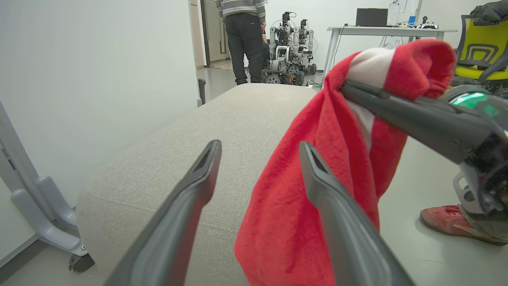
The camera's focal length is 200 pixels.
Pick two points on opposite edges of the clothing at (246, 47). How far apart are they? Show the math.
Real size ≈ 33.6 cm
Endpoints: (230, 51), (262, 45)
Apparent size = √((262 − 230)² + (51 − 45)²) = 33 px
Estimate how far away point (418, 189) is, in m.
0.87
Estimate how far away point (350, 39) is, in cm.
286.9
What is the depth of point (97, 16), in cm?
67.2
